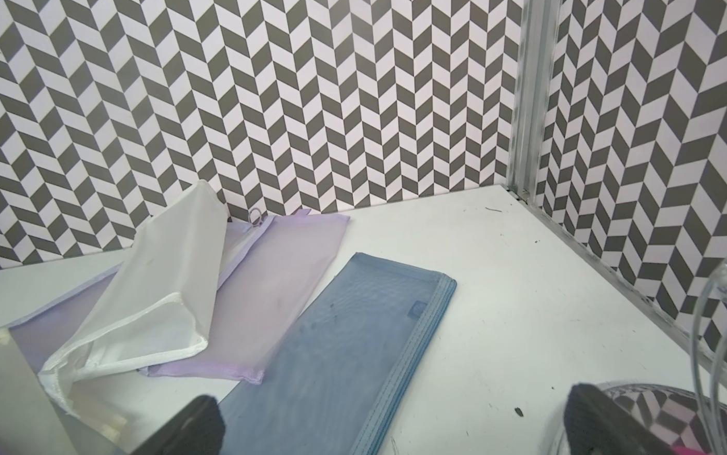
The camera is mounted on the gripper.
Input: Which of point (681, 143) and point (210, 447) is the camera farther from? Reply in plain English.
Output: It would be point (681, 143).
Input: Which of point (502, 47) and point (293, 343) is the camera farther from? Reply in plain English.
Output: It would be point (502, 47).
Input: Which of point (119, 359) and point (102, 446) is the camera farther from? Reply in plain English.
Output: It would be point (119, 359).
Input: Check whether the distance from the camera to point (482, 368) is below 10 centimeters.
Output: No.
